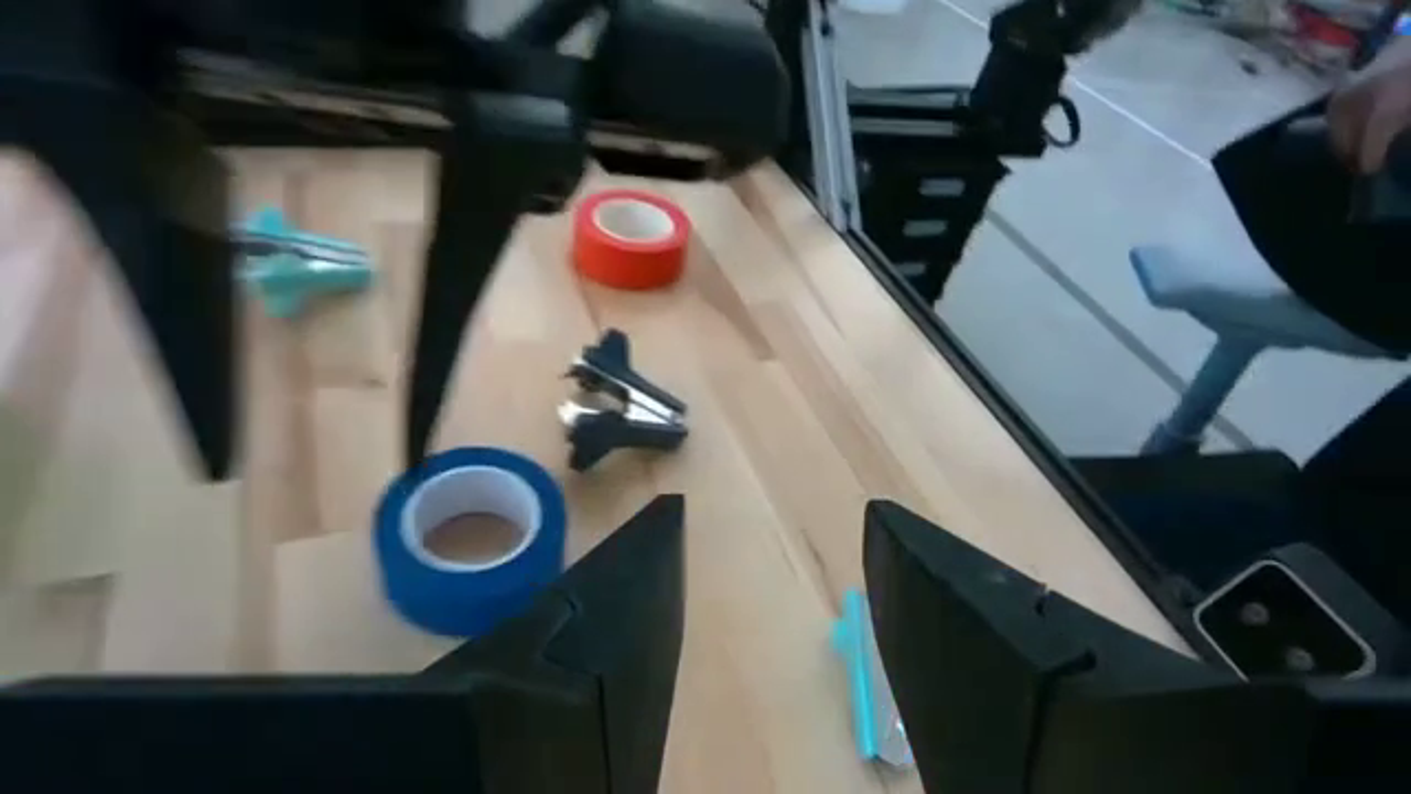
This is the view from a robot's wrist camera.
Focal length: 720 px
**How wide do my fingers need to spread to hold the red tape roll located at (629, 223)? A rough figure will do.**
2 inches

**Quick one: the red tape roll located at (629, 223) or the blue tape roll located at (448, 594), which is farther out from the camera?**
The red tape roll

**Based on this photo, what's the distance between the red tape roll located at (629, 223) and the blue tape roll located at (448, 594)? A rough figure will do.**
9 inches

